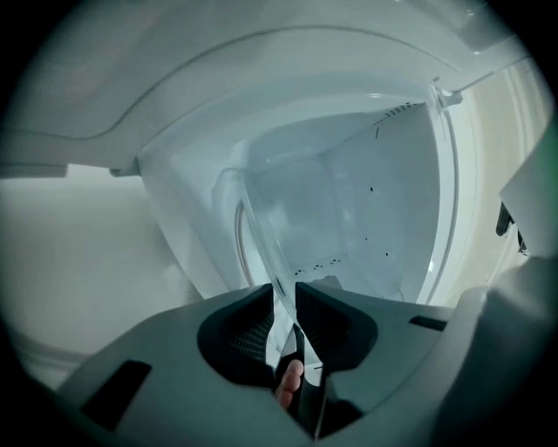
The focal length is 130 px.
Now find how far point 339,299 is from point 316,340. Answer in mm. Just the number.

41

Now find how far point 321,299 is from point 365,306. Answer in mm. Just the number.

25

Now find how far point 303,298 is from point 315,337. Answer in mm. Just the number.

30

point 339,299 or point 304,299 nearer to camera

point 339,299

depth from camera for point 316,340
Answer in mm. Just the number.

71

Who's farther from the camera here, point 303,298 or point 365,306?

point 303,298

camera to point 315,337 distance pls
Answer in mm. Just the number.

73

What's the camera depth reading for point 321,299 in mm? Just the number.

69

